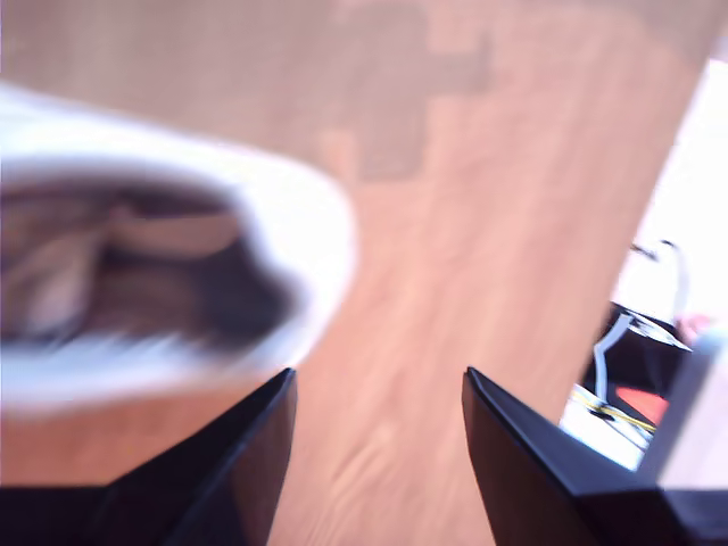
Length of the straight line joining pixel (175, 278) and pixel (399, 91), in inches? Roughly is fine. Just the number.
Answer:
5
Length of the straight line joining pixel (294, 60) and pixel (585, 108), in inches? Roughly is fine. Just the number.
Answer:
5
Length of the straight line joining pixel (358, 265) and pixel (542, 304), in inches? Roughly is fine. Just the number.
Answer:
4
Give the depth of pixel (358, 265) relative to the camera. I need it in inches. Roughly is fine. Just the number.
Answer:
9
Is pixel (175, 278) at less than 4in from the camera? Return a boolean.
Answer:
false
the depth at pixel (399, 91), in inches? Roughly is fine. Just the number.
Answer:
9
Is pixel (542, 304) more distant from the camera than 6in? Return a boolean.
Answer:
true
